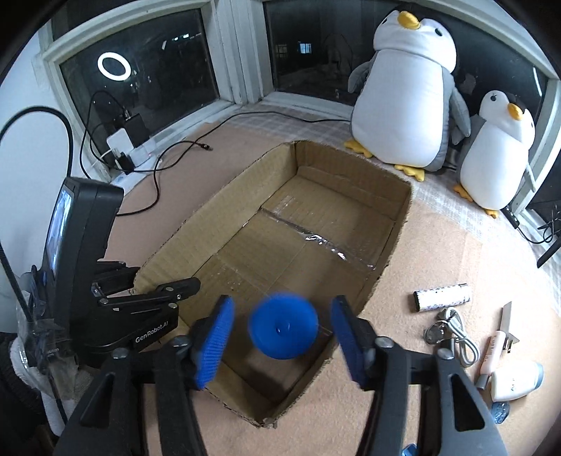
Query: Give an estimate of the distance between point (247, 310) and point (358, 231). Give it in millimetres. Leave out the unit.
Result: 150
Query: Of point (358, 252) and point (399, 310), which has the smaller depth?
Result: point (399, 310)
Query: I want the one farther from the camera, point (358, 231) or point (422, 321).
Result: point (358, 231)
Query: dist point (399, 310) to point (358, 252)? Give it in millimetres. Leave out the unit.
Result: 78
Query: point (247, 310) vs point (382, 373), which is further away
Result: point (247, 310)
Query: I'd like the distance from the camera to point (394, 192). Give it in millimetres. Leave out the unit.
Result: 218
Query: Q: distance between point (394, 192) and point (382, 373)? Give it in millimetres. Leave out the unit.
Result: 213
